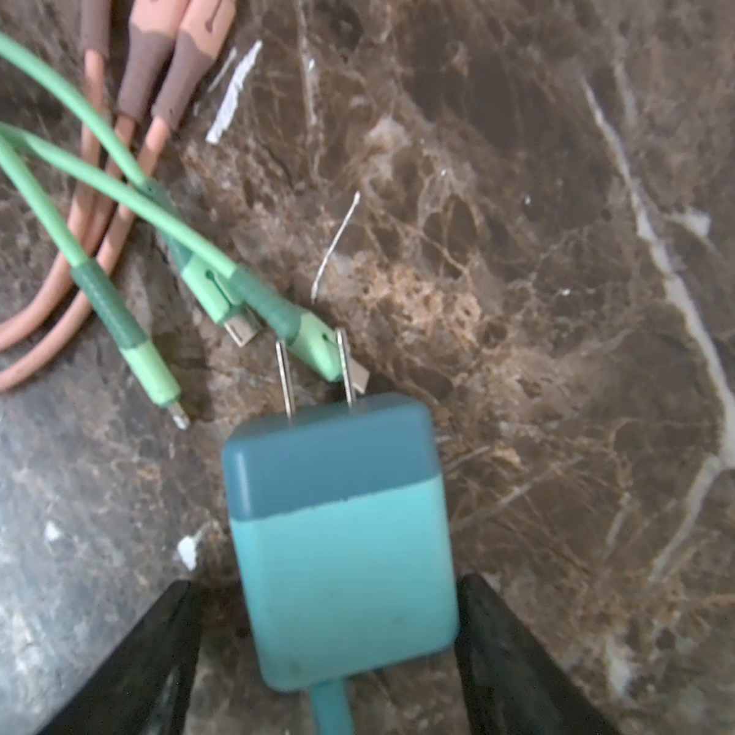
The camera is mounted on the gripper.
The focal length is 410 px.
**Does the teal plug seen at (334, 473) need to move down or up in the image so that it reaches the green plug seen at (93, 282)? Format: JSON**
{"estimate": "up"}

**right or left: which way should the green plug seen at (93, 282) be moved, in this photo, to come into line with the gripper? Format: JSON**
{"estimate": "right"}

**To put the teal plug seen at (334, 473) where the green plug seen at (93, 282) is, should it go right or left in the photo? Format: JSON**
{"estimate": "left"}

